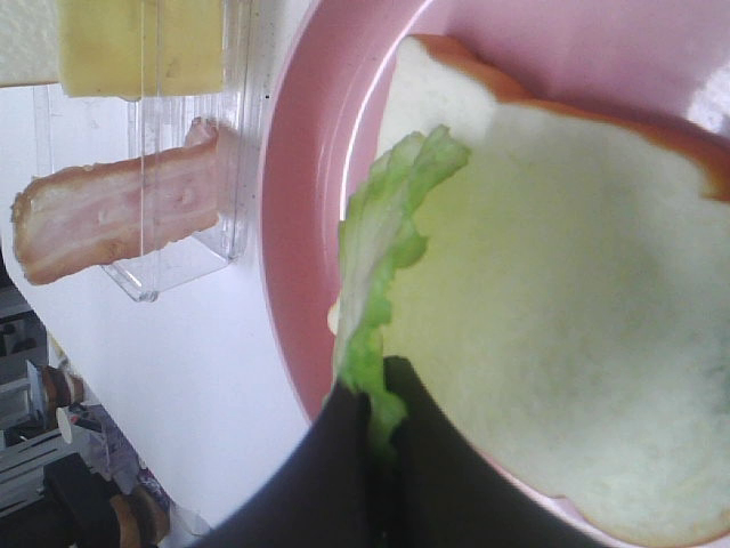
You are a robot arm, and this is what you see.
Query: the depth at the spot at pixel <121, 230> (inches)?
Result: 9.4 in
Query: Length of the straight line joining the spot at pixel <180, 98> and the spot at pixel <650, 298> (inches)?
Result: 7.9 in
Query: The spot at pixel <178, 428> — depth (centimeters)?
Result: 38.6 cm
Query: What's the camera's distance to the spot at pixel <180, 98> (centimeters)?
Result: 24.5 cm
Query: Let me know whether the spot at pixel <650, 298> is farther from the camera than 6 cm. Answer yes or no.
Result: Yes
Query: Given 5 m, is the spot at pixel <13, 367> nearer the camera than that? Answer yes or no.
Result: Yes
